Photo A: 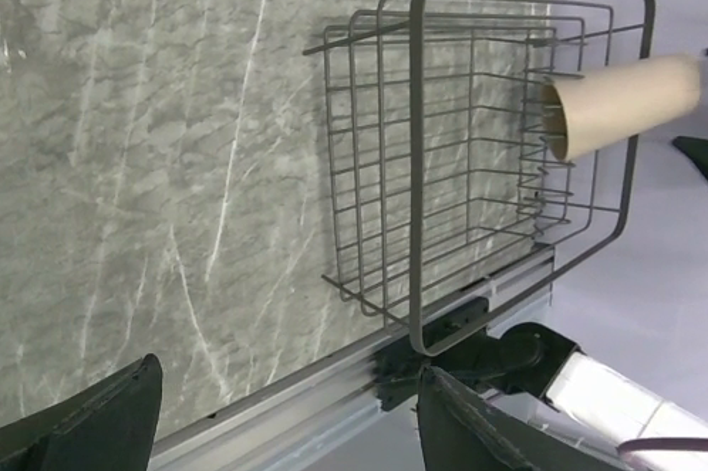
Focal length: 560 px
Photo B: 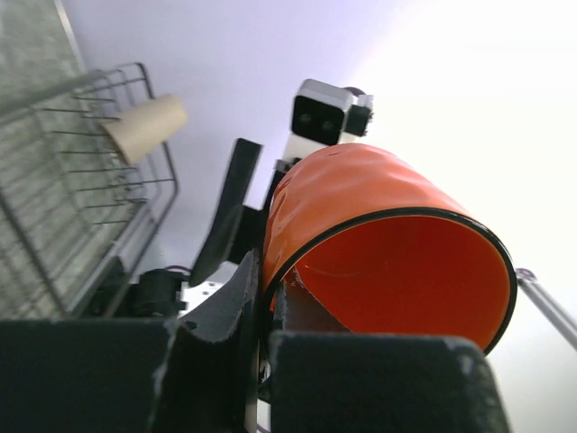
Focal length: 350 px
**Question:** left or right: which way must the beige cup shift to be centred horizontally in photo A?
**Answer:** left

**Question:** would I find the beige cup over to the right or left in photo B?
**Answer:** left

